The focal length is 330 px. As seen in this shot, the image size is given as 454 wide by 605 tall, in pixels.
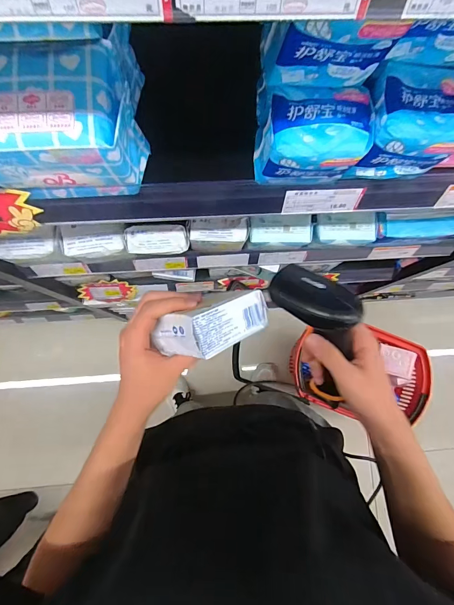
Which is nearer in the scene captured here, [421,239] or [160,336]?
[160,336]

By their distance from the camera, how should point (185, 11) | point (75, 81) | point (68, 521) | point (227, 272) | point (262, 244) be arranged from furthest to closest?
1. point (227, 272)
2. point (262, 244)
3. point (68, 521)
4. point (75, 81)
5. point (185, 11)

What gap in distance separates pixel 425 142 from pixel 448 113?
3.4 centimetres

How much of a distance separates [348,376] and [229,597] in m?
0.228

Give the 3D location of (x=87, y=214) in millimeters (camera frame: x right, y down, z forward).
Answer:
(-172, -109, 414)

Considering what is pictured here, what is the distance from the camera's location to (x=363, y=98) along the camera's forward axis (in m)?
0.306

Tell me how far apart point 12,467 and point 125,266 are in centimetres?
140.9

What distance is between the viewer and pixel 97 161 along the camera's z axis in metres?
0.293

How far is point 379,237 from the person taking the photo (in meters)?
0.599

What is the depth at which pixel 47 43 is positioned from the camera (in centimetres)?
27.5

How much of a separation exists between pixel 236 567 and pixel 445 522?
0.716 feet

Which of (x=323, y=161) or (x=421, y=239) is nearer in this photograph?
(x=323, y=161)

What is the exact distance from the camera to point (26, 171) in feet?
1.016

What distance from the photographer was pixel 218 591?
298mm

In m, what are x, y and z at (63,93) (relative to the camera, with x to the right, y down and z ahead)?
(-0.131, -0.167, 0.267)

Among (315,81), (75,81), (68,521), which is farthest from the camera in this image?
(68,521)

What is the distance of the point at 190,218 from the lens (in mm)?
556

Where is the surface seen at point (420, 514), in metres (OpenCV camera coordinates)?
(0.204, 0.224, 0.354)

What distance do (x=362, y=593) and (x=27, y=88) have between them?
0.507m

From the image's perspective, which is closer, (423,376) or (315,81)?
(315,81)

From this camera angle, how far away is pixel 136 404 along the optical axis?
0.363 metres

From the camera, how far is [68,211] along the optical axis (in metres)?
0.403

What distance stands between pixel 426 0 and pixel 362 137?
141 millimetres
